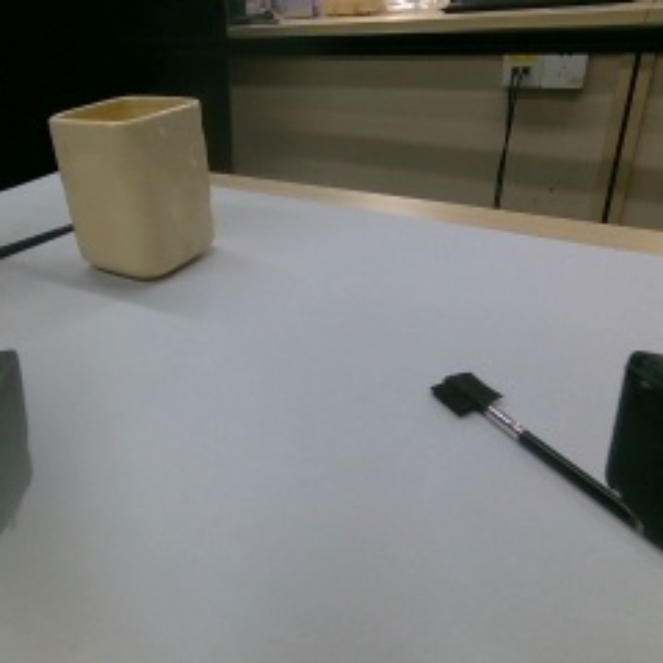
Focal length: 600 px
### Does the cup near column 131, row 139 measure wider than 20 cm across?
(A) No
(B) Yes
A

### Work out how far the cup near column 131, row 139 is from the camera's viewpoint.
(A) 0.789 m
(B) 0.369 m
B

